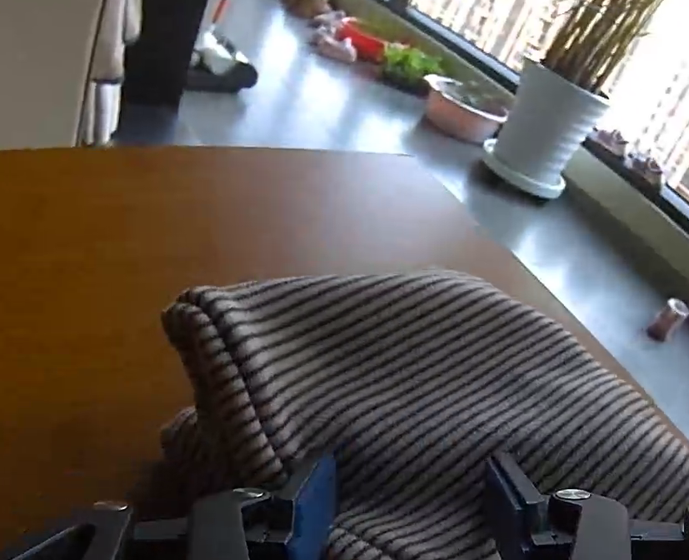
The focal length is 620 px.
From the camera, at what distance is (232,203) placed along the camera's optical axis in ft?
1.126

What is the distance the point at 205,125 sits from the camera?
1653mm

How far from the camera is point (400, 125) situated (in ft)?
7.240

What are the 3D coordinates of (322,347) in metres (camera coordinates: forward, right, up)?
(0.161, -0.006, -0.017)

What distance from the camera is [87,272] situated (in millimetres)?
260

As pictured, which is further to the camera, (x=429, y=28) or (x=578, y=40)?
(x=429, y=28)

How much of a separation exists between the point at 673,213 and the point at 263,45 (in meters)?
1.734

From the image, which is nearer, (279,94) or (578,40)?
(578,40)

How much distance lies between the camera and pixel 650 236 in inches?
76.87

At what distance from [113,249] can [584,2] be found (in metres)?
2.000

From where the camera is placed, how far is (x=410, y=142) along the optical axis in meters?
2.105

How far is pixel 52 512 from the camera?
169 mm

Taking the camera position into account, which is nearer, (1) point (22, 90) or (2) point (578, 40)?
(1) point (22, 90)

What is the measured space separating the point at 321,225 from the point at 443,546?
24.4cm

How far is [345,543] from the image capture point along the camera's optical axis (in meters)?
0.132

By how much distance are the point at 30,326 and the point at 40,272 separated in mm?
33

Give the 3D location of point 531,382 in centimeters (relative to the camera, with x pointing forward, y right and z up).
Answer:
(16.8, 5.3, -2.9)

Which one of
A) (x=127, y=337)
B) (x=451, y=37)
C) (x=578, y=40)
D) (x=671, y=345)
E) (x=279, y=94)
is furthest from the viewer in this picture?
(x=451, y=37)

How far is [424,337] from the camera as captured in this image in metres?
0.171

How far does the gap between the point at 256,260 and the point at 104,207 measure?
0.084 metres

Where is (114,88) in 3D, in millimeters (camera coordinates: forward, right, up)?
(1291, -523, 432)

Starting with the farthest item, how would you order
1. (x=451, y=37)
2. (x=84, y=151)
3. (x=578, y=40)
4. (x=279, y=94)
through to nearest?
(x=451, y=37)
(x=279, y=94)
(x=578, y=40)
(x=84, y=151)

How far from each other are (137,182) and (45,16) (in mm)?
661
